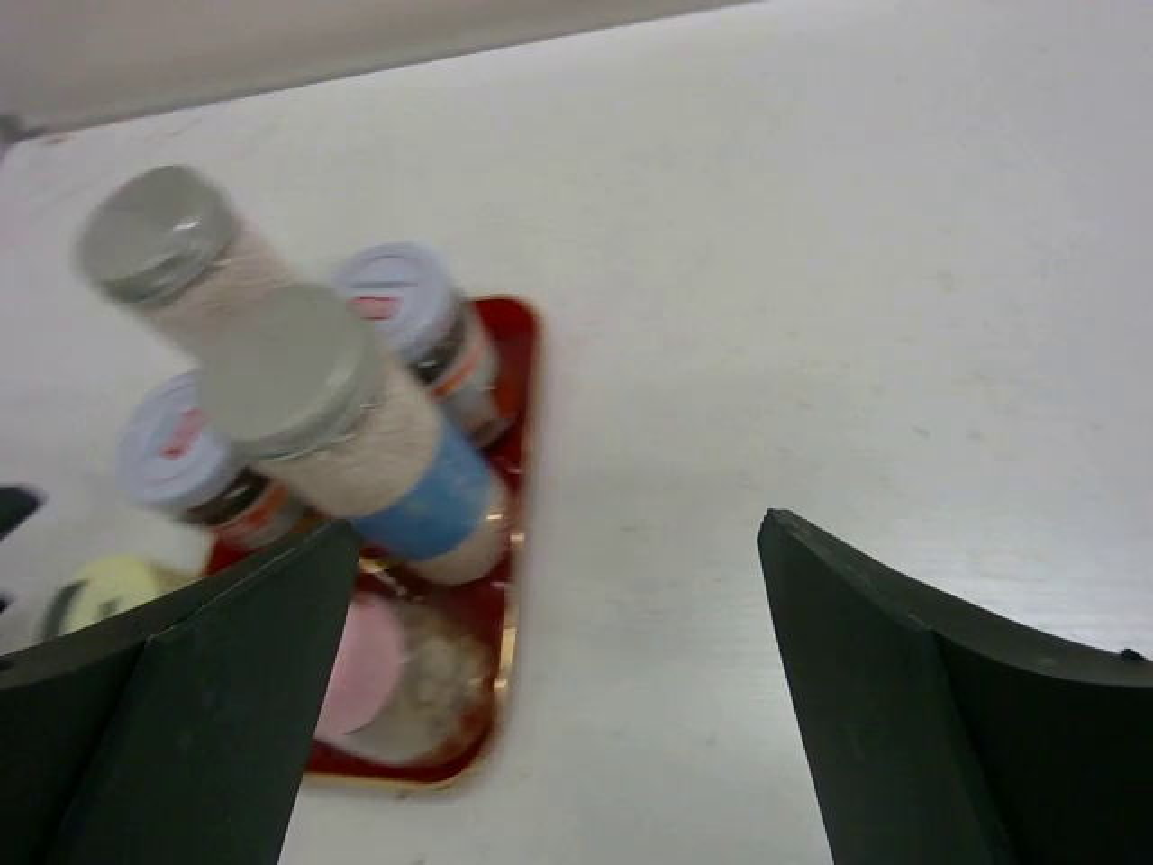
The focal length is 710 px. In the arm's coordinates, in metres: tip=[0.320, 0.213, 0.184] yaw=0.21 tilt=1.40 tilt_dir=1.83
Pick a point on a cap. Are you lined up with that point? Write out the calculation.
Cap: at (154, 235)
Spot straight below the gripper: (681, 683)
Gap right in the picture ~ -0.161 m
Gap up in the picture ~ 0.141 m
Picture right, in the arm's axes = (cos(yaw), sin(yaw)) = (cos(0.21), sin(0.21)) = (0.978, 0.208)
Picture up, in the arm's axes = (-sin(yaw), cos(yaw)) = (-0.208, 0.978)
Move = gap right * picture right + gap up * picture up = -0.161 * (0.978, 0.208) + 0.141 * (-0.208, 0.978) = (-0.187, 0.104) m
Goal = tip + move = (0.320, 0.213) + (-0.187, 0.104) = (0.133, 0.317) m
Distance to move = sqrt((-0.187)**2 + 0.104**2) = 0.214 m
Lined up (within 0.02 m)? 0.214 >= 0.02, so no
